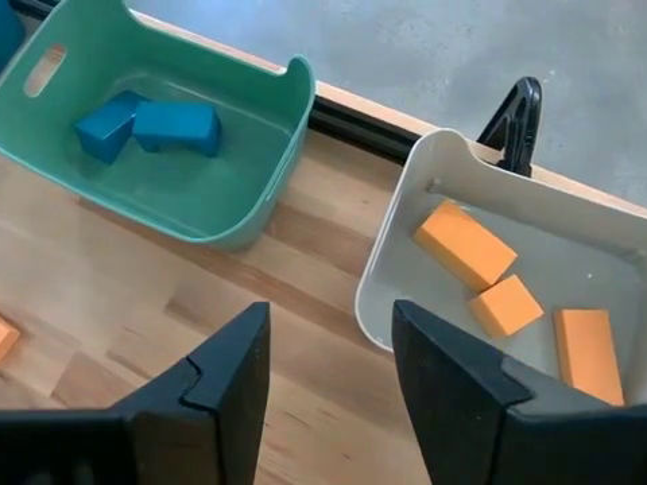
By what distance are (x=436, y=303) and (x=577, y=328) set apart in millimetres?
94

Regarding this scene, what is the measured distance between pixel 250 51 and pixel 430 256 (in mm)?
1279

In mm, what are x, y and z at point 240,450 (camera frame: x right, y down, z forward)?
(-14, 35, 72)

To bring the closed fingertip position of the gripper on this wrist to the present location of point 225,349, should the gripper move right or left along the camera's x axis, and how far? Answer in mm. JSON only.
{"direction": "left", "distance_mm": 21}

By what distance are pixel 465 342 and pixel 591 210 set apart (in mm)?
261

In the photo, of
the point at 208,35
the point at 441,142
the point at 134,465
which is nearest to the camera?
the point at 134,465

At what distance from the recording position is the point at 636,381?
0.30 meters

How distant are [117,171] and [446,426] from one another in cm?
34.7

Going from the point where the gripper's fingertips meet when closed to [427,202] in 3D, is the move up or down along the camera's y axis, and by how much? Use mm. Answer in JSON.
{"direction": "up", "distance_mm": 49}

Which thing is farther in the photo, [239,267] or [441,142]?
[239,267]

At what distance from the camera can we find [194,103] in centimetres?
36.8

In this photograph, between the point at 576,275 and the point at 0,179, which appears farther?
the point at 0,179

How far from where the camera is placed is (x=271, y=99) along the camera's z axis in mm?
340

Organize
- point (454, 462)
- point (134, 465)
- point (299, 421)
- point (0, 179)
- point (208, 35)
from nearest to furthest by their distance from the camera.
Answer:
point (134, 465), point (454, 462), point (299, 421), point (0, 179), point (208, 35)

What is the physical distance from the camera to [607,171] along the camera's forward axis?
1290 millimetres

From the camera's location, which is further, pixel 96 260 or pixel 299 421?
pixel 96 260

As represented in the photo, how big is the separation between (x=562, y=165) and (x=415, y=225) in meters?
1.16

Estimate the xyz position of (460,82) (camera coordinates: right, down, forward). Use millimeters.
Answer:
(417, -490, 1366)

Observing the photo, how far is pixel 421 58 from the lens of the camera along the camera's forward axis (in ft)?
4.55

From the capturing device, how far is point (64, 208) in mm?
350

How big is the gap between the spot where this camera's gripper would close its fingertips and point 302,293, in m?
0.22

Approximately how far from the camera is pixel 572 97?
1355mm

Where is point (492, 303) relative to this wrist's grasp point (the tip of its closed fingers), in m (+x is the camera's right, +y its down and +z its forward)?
(0.108, 0.022, 0.187)

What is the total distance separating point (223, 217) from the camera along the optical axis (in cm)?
34.1

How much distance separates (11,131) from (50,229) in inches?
3.31

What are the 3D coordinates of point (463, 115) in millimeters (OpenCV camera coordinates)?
(415, -382, 1337)

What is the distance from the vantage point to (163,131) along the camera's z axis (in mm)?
325
